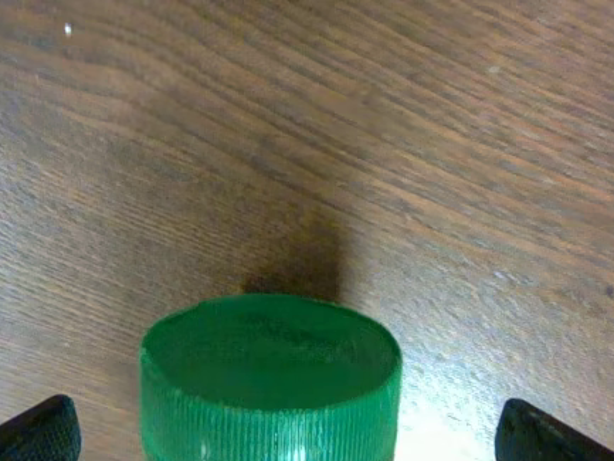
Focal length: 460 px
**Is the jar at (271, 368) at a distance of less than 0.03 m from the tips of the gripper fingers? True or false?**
True

